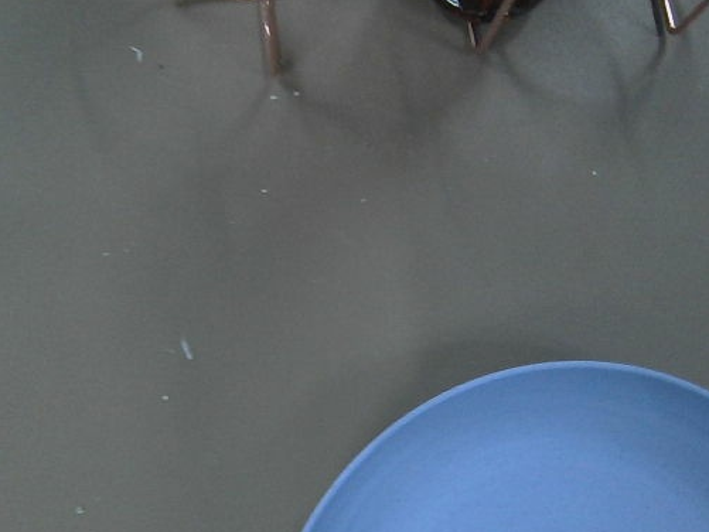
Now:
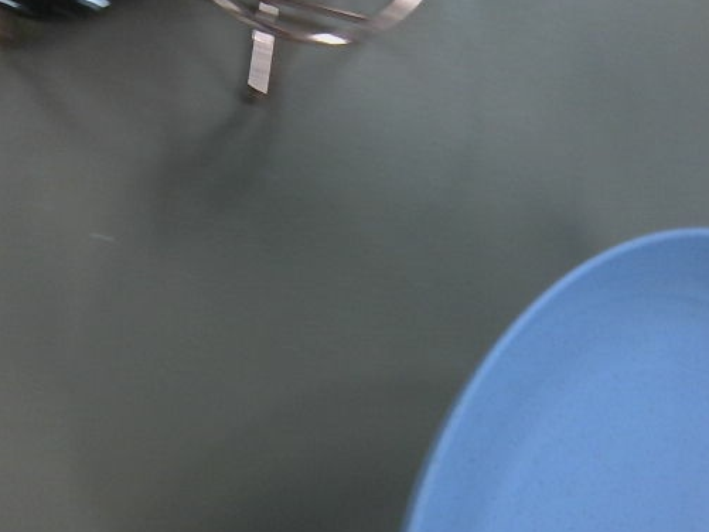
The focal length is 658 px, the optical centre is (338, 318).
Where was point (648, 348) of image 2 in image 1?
out of view
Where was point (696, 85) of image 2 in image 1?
out of view
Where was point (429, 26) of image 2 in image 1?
out of view
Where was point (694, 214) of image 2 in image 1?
out of view
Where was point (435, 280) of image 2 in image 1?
out of view
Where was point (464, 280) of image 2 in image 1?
out of view
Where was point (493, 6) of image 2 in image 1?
out of view
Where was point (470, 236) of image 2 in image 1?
out of view
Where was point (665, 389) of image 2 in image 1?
out of view
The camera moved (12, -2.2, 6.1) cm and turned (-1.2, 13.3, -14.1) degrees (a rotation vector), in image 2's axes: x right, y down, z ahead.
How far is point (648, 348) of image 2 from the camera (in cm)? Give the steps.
Match in image 1: out of view, so can't triangulate
Depth ≈ 20.4 cm
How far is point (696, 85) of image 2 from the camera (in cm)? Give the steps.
Match in image 1: out of view, so can't triangulate
Depth ≈ 31.8 cm
